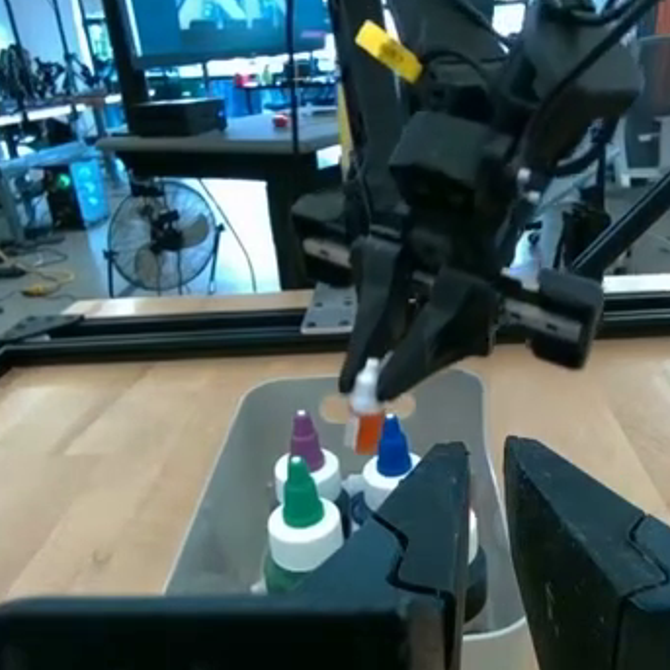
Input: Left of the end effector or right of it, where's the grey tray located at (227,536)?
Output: left
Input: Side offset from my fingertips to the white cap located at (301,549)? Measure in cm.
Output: left by 5 centimetres
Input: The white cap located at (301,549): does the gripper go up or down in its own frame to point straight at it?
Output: down
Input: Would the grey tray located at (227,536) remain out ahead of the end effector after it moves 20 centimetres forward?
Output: nope
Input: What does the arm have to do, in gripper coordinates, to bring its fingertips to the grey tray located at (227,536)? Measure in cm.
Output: left by 10 centimetres, down by 13 centimetres, forward by 15 centimetres
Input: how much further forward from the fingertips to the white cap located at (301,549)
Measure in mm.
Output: 92 millimetres
